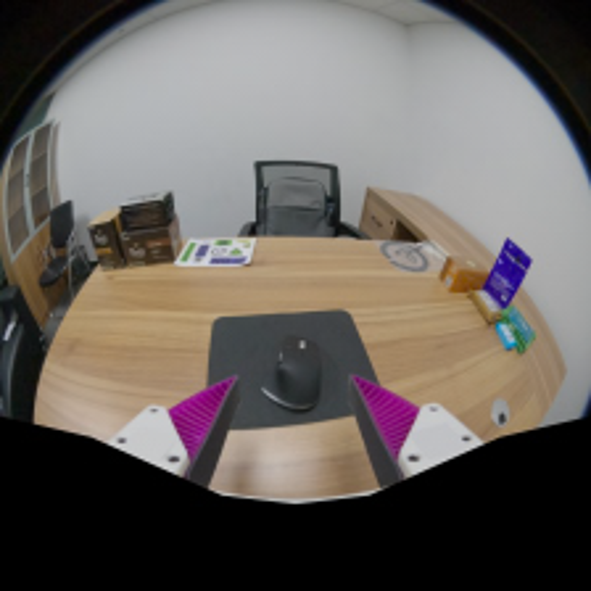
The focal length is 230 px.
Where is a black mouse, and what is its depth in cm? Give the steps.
Position in the image: (294, 383)
Endpoints: (278, 365), (319, 383)
Apparent size = √((319 - 278)² + (383 - 365)²) = 45 px
True size ≈ 6.0 cm
Depth = focal length × true size / apparent size = 230 × 6.0 / 45 = 30.7 cm
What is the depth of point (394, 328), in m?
0.418
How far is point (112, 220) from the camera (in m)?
0.403
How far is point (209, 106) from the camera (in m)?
1.103
